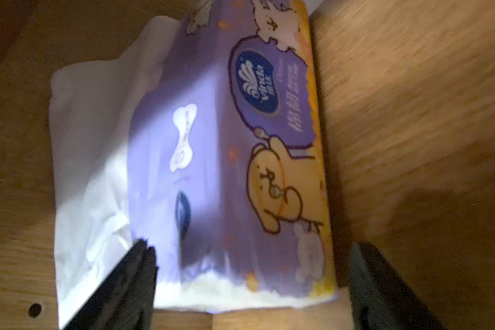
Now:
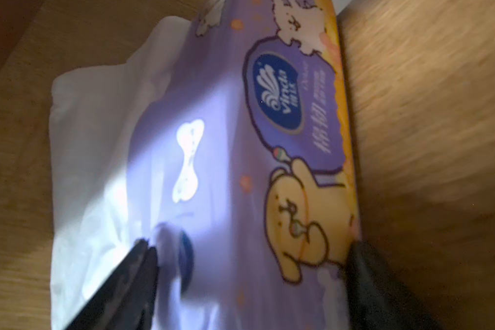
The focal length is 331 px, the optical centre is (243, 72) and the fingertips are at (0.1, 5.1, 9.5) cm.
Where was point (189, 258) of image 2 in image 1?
[186, 212]
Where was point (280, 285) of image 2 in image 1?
[261, 234]
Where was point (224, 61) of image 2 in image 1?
[212, 56]
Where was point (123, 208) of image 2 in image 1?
[123, 181]
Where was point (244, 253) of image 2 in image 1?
[231, 209]
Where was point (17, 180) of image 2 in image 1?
[21, 162]
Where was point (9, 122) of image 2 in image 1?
[11, 110]
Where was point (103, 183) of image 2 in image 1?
[104, 161]
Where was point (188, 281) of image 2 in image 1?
[186, 230]
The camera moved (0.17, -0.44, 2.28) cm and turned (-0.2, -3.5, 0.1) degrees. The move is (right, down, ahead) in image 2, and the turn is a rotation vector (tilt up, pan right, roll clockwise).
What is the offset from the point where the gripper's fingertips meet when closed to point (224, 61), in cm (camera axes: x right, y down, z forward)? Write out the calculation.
Match in image 1: (212, 56)
Lens distortion: small
Corrected for the turn = (212, 56) rotated by (0.2, 3.5, -0.1) degrees = (232, 55)
Parallax in x = 232 - 224 = 8 px, too small to triangulate
Estimated depth ≈ 10.4 cm
Right of the camera = (x - centre x) · depth / focal length = (224 - 243) · 10.4 / 331 = -0.6 cm
Down from the camera = (y - centre y) · depth / focal length = (61 - 72) · 10.4 / 331 = -0.3 cm
Offset = (right, down, depth) - fingertips = (-0.6, -0.3, 10.4) - (0.1, 5.1, 9.5) = (-0.7, -5.4, 0.9) cm
Between the fingers? no
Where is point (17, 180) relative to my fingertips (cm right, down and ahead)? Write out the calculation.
Match in image 1: (21, 162)
Lens distortion: small
Corrected for the turn = (21, 162) rotated by (0.2, 3.5, -0.1) degrees = (50, 158)
Parallax in x = 50 - 17 = 33 px
Pixels from centre = 50 - 243 = -193 px
Depth = (focal length · move right - pixels from centre · move ahead) / parallax = (331 · 0.17 - (-193) · 2.28) / 33 = (56.27 - (-440.04)) / 33 = 496.31 / 33 = 15.0 cm
Right of the camera ≈ -10.3 cm
Down from the camera ≈ 4.6 cm
Offset = (right, down, depth) - fingertips = (-10.3, 4.6, 15.0) - (0.1, 5.1, 9.5) = (-10.4, -0.5, 5.5) cm
Between the fingers? no
